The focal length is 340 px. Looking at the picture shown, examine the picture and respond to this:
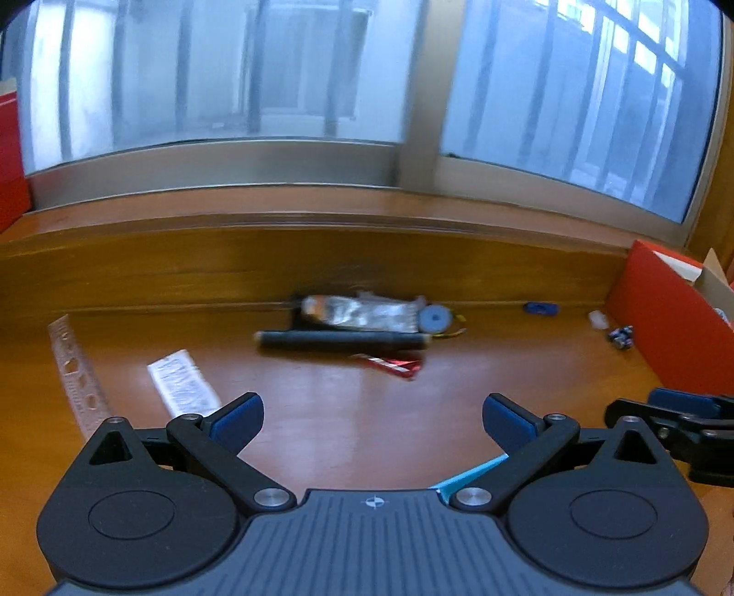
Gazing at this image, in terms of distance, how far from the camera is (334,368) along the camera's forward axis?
0.289 metres

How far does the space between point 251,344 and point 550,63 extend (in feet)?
2.143

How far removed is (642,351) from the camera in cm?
36.7

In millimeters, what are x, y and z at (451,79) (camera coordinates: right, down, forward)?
(87, -269, 329)

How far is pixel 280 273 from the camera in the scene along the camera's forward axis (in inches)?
12.76

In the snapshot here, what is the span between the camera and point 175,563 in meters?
0.035

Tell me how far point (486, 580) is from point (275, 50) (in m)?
0.567

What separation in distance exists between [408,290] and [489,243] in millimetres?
100

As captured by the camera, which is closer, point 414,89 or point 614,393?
point 614,393

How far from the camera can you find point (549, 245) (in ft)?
1.216

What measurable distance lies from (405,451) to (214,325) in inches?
8.24

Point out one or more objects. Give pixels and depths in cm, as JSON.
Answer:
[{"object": "red wrapper", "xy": [390, 365], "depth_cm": 29.7}, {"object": "blue disc", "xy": [435, 317], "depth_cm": 35.0}, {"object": "black tube", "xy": [343, 340], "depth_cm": 29.8}, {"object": "white packet", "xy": [184, 383], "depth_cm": 24.2}, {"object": "dark toy", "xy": [620, 336], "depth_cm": 36.6}, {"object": "silver packet", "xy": [363, 313], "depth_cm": 32.3}]

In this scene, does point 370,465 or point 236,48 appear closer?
point 370,465

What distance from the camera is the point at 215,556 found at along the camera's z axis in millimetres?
39

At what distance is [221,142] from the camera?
35.9 cm

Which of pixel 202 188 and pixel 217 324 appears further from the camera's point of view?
pixel 202 188

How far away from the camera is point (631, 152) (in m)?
0.572

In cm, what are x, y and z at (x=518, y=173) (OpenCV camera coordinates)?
(19.5, -19.0, 42.0)
